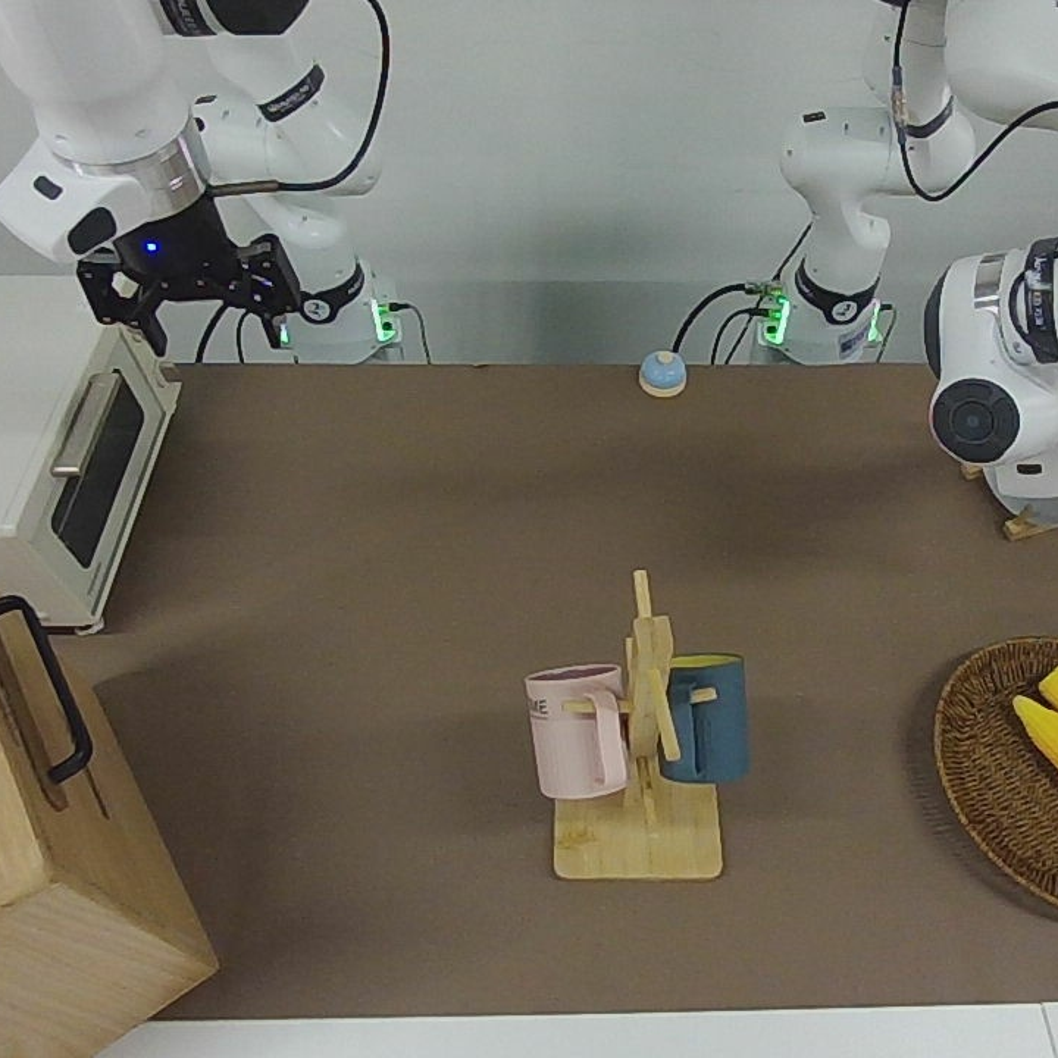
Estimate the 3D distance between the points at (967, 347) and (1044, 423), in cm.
8.9
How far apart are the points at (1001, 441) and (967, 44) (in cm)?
34.3
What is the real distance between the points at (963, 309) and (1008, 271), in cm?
4.3
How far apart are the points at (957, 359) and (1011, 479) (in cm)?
18.3
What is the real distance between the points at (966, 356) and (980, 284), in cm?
6.1
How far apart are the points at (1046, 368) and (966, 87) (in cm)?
25.3
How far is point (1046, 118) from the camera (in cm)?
74.9
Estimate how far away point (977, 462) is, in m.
0.746
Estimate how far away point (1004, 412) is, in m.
0.712
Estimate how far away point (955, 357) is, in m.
0.741
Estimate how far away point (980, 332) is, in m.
0.732
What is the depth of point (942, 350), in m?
0.764
